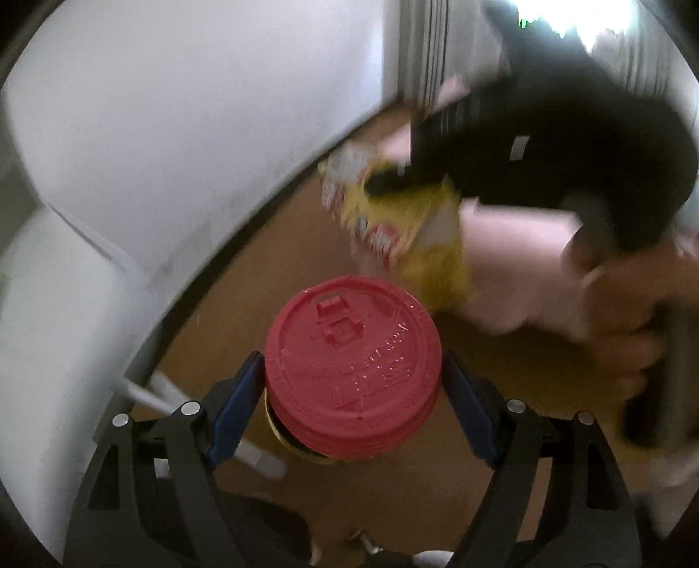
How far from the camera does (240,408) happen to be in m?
0.08

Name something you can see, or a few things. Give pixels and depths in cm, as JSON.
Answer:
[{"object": "white wall", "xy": [175, 131], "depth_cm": 52.4}]

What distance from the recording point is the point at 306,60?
82.3 centimetres

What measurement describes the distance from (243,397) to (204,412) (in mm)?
19

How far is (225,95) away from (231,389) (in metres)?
0.89

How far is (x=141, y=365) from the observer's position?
2.258ft

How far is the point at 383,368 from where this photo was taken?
3.72 inches

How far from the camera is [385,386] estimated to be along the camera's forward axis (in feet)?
0.29

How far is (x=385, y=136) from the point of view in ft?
4.59

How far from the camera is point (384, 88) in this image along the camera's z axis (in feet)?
5.07

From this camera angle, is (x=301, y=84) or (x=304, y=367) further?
(x=301, y=84)

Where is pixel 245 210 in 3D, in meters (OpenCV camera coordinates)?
(-0.391, -0.301, 0.947)

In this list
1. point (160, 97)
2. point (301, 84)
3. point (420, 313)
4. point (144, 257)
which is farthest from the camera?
point (301, 84)

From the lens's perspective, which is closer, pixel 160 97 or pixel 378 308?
pixel 378 308

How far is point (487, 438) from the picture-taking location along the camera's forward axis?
0.06m

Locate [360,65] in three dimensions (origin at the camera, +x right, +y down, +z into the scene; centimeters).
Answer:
(7.6, -129.5, 115.9)

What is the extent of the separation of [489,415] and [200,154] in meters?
0.88

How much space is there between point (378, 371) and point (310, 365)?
0.082ft
